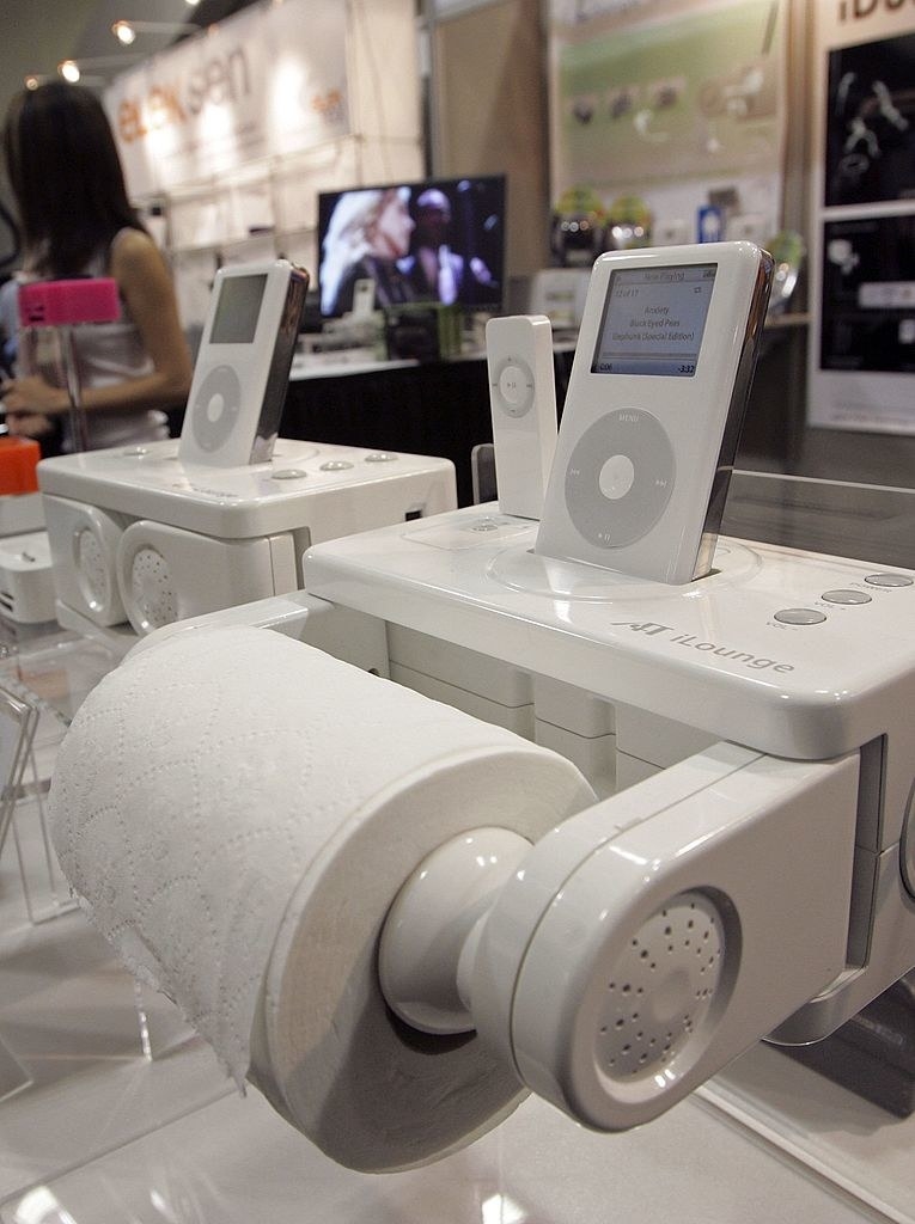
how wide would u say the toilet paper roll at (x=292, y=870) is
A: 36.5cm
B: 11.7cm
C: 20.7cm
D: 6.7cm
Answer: B
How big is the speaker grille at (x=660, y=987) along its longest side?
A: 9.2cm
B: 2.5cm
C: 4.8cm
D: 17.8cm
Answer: C
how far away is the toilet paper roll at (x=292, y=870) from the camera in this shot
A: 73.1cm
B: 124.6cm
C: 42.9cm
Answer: C
